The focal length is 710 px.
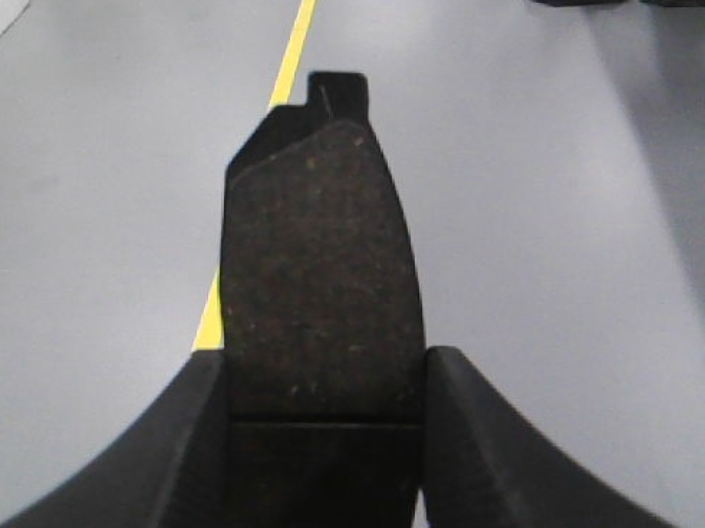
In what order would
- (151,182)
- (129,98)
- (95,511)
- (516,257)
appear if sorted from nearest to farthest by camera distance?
(95,511) < (516,257) < (151,182) < (129,98)

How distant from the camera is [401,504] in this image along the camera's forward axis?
0.126 m

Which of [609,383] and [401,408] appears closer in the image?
[401,408]

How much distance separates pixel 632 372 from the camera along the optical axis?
137.9 cm

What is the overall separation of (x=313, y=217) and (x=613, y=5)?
277.4cm

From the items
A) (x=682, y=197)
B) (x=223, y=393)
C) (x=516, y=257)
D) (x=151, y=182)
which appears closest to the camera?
(x=223, y=393)

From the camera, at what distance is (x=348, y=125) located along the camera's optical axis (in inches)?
5.22

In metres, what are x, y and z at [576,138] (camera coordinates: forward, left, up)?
(1.958, -0.612, 0.346)

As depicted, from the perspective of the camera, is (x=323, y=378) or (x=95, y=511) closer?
(x=95, y=511)

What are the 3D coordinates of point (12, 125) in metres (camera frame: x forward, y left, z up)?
(2.190, 1.074, 0.438)

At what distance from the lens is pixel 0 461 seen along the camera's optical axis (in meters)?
1.294

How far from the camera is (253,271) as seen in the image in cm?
12.5

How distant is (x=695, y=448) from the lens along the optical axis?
125.6cm

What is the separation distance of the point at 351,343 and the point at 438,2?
2.772 meters

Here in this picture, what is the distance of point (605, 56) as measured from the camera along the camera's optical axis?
2.286 m

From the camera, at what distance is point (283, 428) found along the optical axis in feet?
0.400

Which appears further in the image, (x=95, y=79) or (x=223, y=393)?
(x=95, y=79)

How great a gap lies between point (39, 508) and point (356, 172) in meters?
0.076

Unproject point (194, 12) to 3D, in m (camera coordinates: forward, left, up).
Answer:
(2.760, 0.629, 1.005)

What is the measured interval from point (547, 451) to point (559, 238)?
1.633 metres

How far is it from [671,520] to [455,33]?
5.938 feet

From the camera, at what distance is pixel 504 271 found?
159.0 centimetres

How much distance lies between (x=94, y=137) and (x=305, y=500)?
85.36 inches
